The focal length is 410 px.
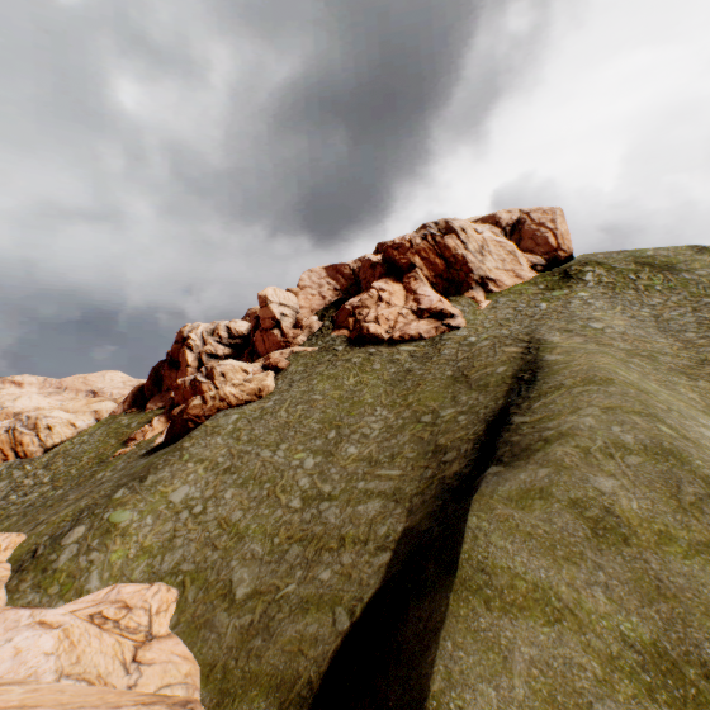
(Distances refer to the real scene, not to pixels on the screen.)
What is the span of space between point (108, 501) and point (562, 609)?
28.0 metres

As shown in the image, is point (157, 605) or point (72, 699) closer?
point (72, 699)

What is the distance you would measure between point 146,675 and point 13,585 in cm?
1370

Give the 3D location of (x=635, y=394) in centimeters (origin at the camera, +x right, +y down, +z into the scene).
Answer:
(1244, 176, 1849)

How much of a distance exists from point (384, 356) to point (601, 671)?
108ft

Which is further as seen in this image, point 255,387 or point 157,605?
point 255,387

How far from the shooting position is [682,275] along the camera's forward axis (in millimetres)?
42574

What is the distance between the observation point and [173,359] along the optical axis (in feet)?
197

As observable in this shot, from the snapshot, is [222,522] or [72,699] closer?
[72,699]

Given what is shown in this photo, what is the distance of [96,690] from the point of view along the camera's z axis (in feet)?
34.2

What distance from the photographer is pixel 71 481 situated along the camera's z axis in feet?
136

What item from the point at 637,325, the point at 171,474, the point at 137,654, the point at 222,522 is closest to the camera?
the point at 137,654

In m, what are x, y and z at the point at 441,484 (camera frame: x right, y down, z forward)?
(4.13, 6.23, 19.74)

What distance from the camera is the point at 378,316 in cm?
4504

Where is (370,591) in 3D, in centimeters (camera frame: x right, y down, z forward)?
(58, 921, 1599)

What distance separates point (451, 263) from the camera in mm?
50088

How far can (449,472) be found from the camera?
2037 centimetres

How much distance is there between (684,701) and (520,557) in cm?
370

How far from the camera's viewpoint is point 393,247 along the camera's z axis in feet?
171

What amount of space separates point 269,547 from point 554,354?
2181 cm

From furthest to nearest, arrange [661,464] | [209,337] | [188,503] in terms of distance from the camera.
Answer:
[209,337] → [188,503] → [661,464]

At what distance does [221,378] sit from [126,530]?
919 inches

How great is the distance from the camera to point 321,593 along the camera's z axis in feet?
55.9
